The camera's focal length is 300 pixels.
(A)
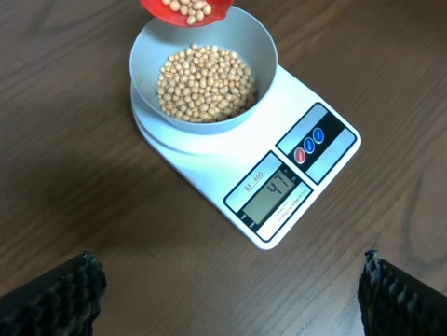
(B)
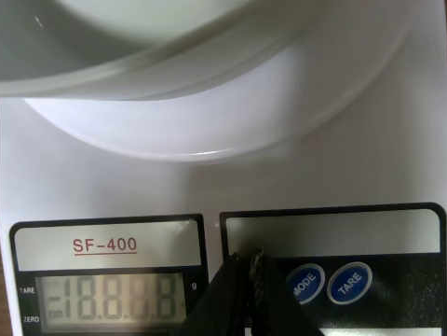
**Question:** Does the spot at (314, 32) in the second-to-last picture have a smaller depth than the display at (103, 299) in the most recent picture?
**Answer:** no

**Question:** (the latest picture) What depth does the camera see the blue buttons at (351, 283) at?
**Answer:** 3.6 in

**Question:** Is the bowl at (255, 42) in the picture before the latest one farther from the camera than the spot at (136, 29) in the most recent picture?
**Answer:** yes

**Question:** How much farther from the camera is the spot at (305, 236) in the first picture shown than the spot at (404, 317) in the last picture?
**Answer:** 7.6 in

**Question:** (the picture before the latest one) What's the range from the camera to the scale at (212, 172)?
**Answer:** 11.0 in

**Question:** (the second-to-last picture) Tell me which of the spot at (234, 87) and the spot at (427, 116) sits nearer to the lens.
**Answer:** the spot at (234, 87)

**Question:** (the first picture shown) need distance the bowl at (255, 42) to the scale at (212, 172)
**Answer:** 4.9 in

